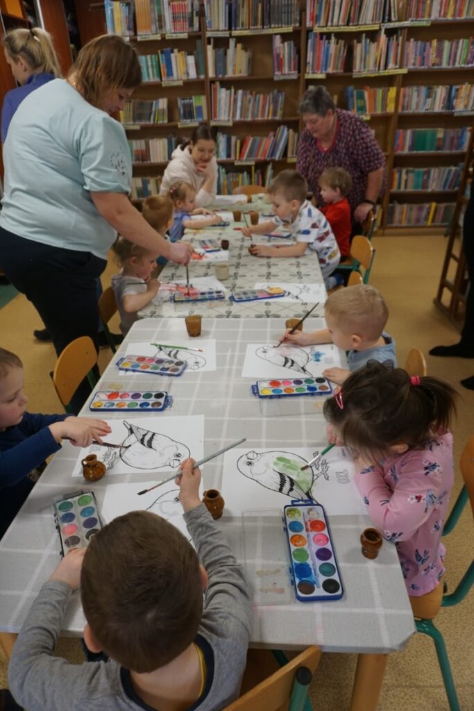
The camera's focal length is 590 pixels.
Taking its longest dimension, the bird coloring page at (289, 479) measures about twenty-seven centimetres.
The breadth of the watercolor paint palette in blue case at (311, 553) is about eight centimetres.
Depth-wise, of the bird coloring page at (289, 479) and the woman with purple patterned blouse at (341, 151), the nearer is the bird coloring page.
Between the table at (242, 280) and the child with dark hair in ponytail at (401, 459), the lens is nearest to the child with dark hair in ponytail.
